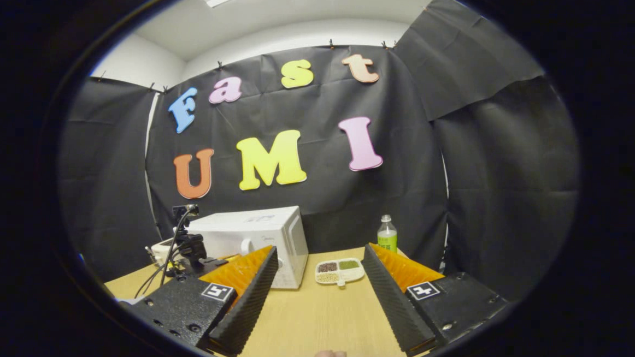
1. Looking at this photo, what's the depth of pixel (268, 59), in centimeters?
82.7 centimeters
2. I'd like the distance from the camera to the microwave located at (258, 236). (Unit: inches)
16.1 inches
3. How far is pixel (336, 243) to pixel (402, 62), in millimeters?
1210 millimeters
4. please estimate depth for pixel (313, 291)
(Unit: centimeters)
41.5 centimeters
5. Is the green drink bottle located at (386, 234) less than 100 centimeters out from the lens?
Yes
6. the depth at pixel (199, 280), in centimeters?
6.6 centimeters
